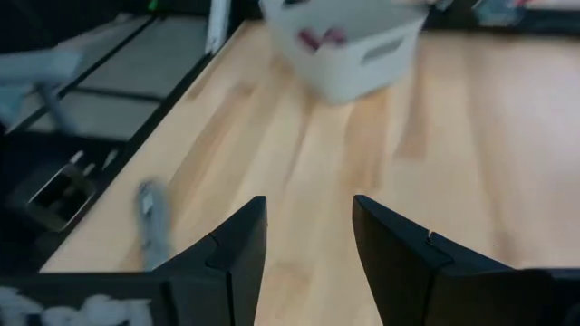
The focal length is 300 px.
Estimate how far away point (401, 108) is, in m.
0.36
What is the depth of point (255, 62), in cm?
44.9
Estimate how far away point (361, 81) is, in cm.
35.1
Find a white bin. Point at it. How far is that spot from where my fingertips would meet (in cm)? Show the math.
Where the fingertips would meet: at (317, 211), depth ~ 10.9 cm
White bin: at (349, 69), depth ~ 32.9 cm
Ahead = object depth - fingertip depth = 32.9 - 10.9 = 22.0 cm
Right of the fingertips ~ 5.7 cm
Down from the fingertips ~ -12.1 cm
Straight-line distance = sqrt(ahead**2 + right**2 + down**2) = sqrt(22.0**2 + 5.7**2 + (-12.1)**2) = 25.7 cm
